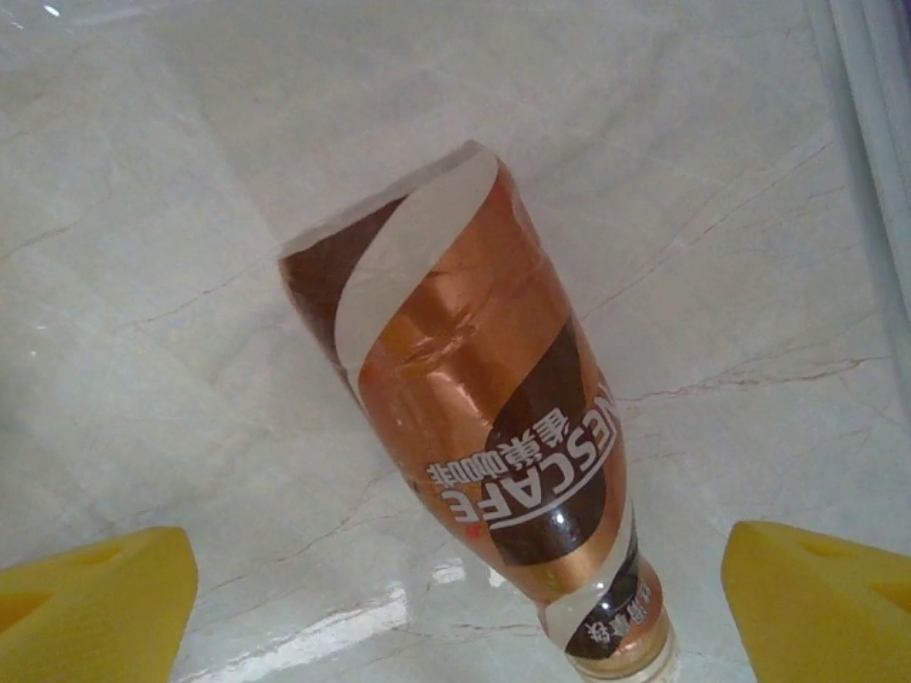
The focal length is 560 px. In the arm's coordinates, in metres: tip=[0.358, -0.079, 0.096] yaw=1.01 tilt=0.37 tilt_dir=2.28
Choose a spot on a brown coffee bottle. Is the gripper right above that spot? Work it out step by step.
Brown coffee bottle: at (486, 427)
Going straight down, the gripper lands at: (440, 486)
Offset right in the picture ~ 0.009 m
Offset up in the picture ~ 0.015 m
Picture right, in the arm's axes = (cos(yaw), sin(yaw)) = (cos(1.01), sin(1.01)) = (0.532, 0.847)
Picture up, in the arm's axes = (-sin(yaw), cos(yaw)) = (-0.847, 0.532)
Move = offset right * picture right + offset up * picture up = 0.009 * (0.532, 0.847) + 0.015 * (-0.847, 0.532) = (-0.008, 0.016) m
Goal = tip + move = (0.358, -0.079) + (-0.008, 0.016) = (0.350, -0.063) m
Length of the move = sqrt((-0.008)**2 + 0.016**2) = 0.018 m
Lined up (within 0.02 m)? 0.018 < 0.02, so yes
